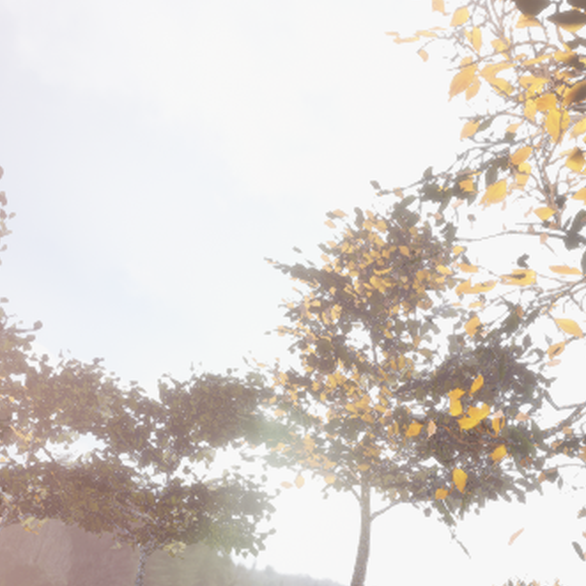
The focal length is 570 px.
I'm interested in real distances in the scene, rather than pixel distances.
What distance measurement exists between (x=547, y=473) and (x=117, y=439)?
35.9 metres

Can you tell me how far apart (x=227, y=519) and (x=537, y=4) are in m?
31.9

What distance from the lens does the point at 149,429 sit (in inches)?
1510

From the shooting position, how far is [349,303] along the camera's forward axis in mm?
42955

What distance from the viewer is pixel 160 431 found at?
38.5 meters

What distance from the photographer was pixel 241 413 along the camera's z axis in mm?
39604

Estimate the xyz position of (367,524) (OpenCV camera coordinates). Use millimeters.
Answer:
(5299, 16972, 38867)

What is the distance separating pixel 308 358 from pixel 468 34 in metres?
27.1

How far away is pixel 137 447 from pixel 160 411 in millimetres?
3525

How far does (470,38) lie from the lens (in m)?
24.7

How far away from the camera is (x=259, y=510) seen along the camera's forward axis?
38633 millimetres

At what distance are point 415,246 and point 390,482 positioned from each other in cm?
1989

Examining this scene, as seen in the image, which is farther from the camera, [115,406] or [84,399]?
[84,399]

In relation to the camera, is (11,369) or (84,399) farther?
(84,399)

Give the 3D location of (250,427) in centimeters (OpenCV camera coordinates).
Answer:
(-290, 919, 3640)

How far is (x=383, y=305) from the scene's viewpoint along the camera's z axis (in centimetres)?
4196

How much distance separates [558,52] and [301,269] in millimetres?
27180

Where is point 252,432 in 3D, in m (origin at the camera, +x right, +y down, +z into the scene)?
(-2.75, 9.43, 35.92)

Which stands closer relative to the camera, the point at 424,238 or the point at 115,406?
the point at 115,406

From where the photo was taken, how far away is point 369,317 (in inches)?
1813

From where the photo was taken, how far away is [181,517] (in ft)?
113
